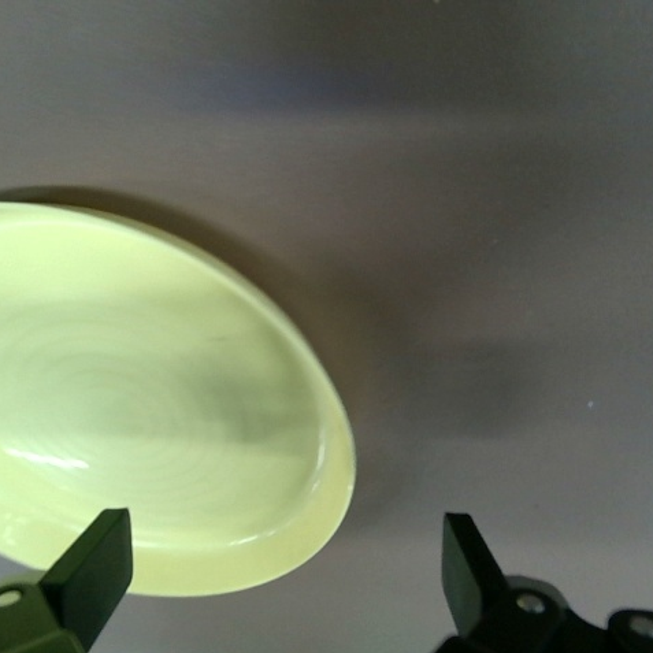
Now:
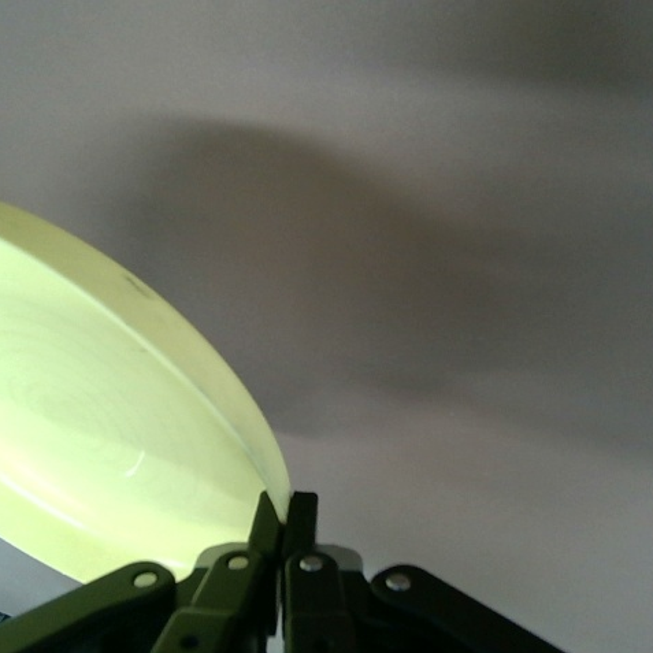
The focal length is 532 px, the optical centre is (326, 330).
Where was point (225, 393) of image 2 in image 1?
moved
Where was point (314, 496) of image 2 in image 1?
on the gripper
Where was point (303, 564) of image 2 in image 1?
on the gripper
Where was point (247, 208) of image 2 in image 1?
out of view
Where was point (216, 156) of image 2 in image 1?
out of view
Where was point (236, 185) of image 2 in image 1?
out of view
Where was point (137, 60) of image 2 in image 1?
out of view
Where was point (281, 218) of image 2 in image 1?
out of view
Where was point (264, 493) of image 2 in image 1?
on the gripper
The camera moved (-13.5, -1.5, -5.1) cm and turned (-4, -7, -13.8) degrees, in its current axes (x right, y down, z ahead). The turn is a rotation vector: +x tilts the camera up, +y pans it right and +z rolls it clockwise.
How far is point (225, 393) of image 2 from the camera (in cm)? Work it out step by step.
Match in image 1: it moved, so can't triangulate
Depth ≈ 12.8 cm
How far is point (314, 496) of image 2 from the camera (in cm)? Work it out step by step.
Match in image 1: it moves with the camera, so can't triangulate
Depth ≈ 15.4 cm
